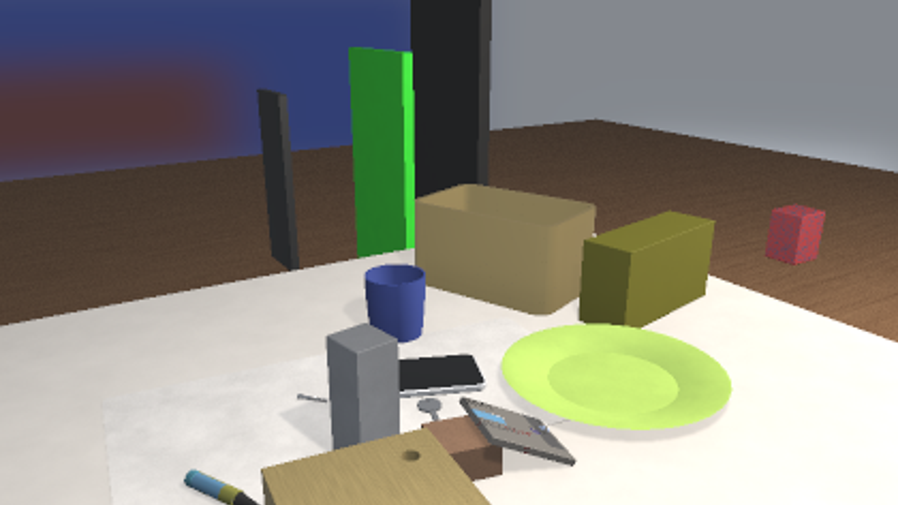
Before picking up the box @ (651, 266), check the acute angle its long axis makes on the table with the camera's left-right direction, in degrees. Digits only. 44
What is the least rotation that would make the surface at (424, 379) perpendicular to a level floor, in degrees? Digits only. 88
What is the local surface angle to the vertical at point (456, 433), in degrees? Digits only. 90
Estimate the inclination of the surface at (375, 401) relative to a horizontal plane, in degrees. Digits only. 90
